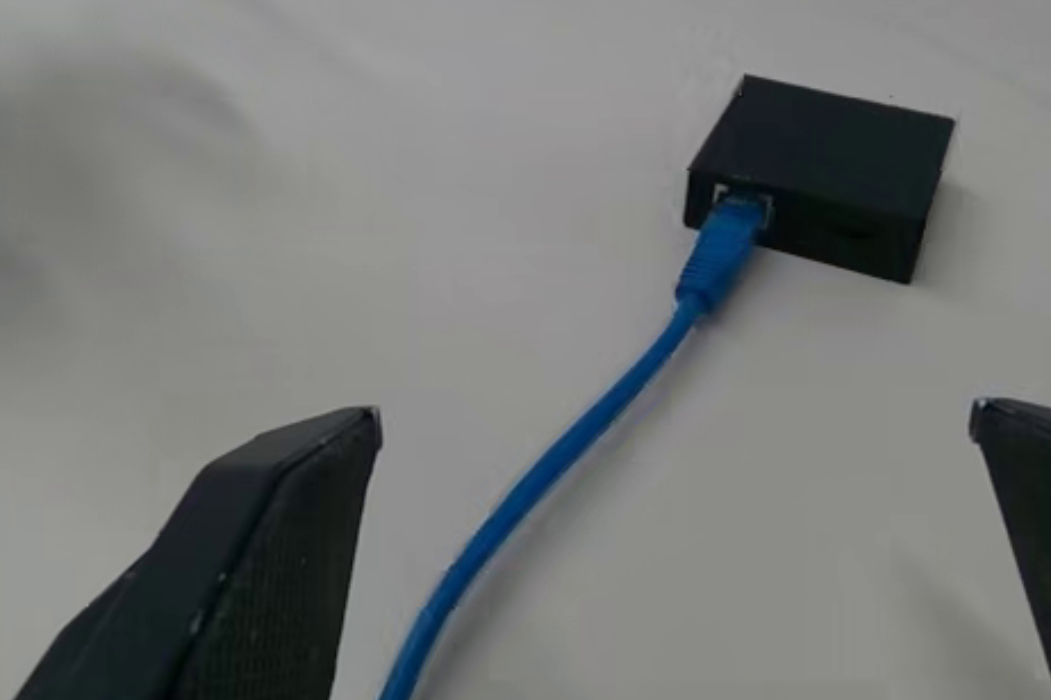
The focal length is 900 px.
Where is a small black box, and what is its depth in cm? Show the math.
Location: (842, 169)
Edge pixels: (707, 142), (931, 202)
Span in pixels = √((931 − 707)² + (202 − 142)²) = 232 px
Real span ≈ 5.4 cm
Distance = focal length × real span / span in pixels = 900 × 5.4 / 232 = 20.9 cm
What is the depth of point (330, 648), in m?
0.08
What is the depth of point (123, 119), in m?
0.25
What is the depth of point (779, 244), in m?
0.22
